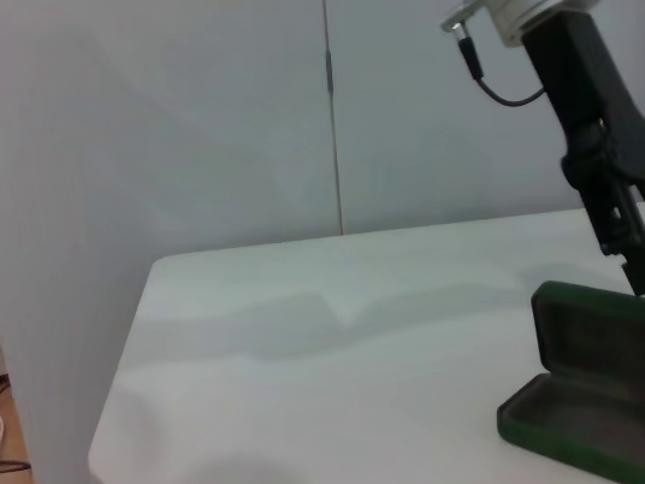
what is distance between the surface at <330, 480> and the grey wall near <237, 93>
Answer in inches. about 17.8 inches
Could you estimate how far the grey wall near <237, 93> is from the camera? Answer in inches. about 29.5 inches
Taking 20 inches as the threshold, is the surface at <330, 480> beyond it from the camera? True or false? false
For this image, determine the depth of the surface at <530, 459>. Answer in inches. about 16.5 inches
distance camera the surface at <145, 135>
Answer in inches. about 29.5 inches
